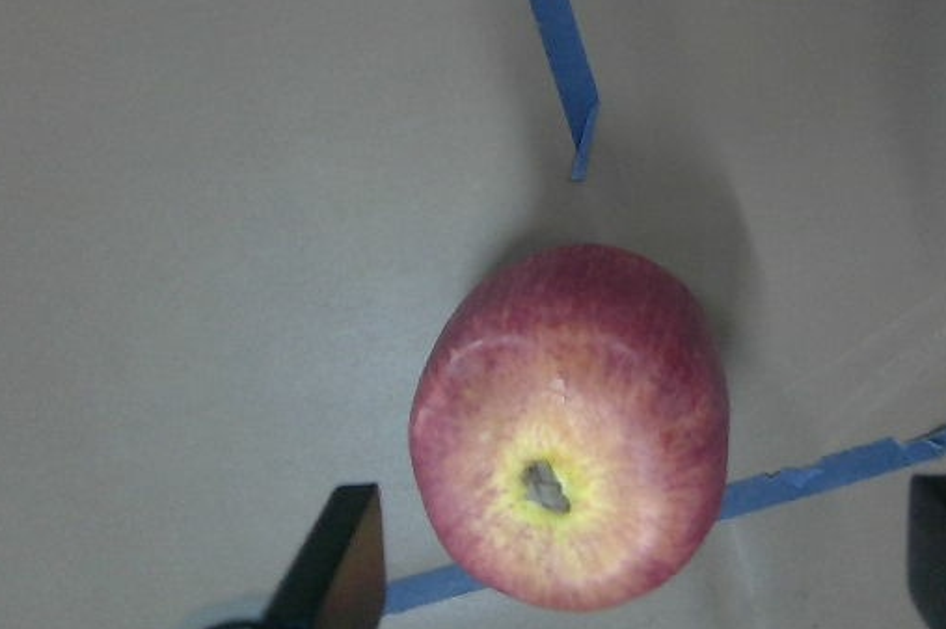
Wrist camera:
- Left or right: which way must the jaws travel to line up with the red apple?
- Left.
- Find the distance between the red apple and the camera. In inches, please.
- 6.8 in.
